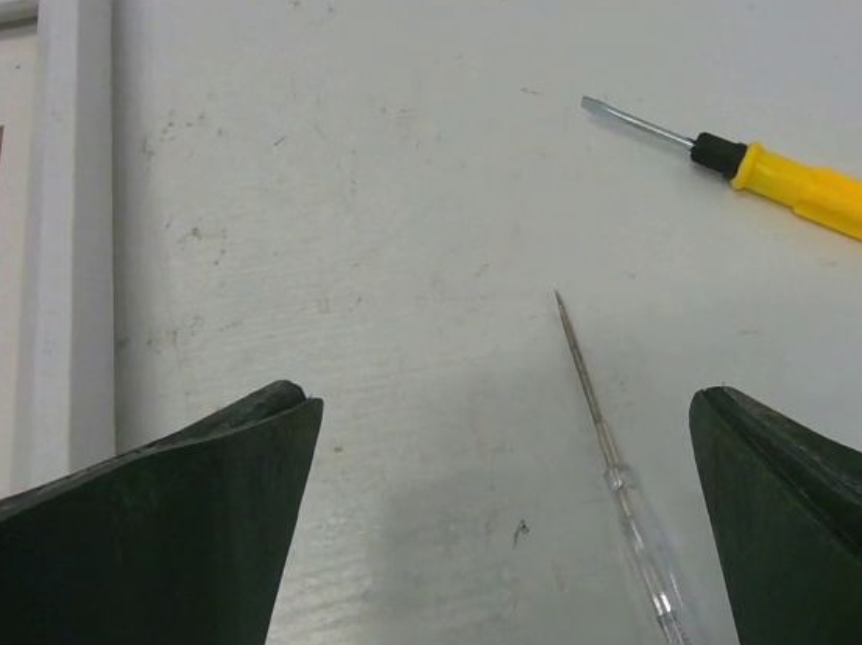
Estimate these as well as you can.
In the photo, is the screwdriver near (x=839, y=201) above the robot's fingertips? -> Yes.
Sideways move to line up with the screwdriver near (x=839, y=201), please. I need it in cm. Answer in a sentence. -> Relative to the jaws, the side-to-side position of the screwdriver near (x=839, y=201) is 12.2 cm to the right.
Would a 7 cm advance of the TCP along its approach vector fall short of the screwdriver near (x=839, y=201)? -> Yes.
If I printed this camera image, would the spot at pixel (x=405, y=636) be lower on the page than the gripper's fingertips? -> Yes.
